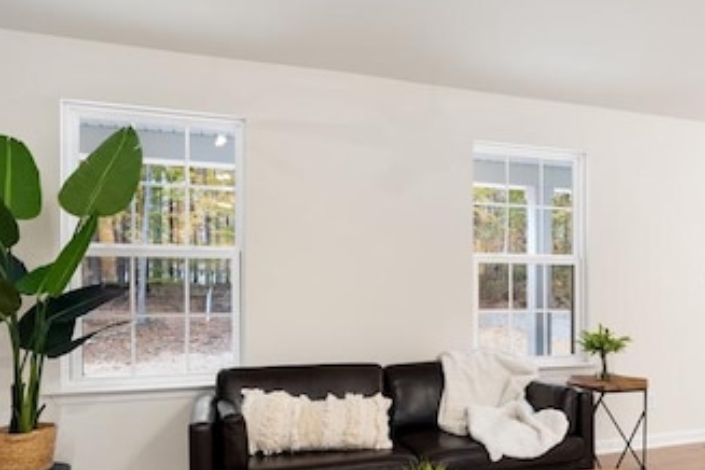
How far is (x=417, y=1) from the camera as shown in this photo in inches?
133

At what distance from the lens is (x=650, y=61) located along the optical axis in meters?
3.87

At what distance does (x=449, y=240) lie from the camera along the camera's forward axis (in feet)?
13.3

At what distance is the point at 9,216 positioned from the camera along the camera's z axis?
107 inches

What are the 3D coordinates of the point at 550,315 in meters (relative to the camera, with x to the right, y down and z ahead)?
(1.50, 0.61, 4.32)

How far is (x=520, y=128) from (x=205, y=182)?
2.15 m

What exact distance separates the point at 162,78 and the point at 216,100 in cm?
30

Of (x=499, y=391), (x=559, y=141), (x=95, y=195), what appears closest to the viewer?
(x=95, y=195)

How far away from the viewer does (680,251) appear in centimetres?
445

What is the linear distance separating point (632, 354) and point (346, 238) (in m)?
2.37

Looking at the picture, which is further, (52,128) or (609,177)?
(609,177)

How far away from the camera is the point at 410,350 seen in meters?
3.91

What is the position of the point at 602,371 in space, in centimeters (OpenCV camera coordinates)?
(176, 96, 393)

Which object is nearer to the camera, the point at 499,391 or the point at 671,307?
the point at 499,391

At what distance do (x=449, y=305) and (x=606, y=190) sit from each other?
61.0 inches

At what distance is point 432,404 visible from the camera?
3500mm

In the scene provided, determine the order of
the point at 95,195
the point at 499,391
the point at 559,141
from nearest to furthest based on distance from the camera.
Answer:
the point at 95,195 < the point at 499,391 < the point at 559,141

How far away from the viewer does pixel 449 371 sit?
3552 mm

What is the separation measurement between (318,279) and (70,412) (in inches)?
59.6

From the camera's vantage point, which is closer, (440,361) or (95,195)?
(95,195)

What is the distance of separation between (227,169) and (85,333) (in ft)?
4.01

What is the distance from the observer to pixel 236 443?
2.77 metres

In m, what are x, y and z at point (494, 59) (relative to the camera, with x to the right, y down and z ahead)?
(0.92, -1.10, 3.84)
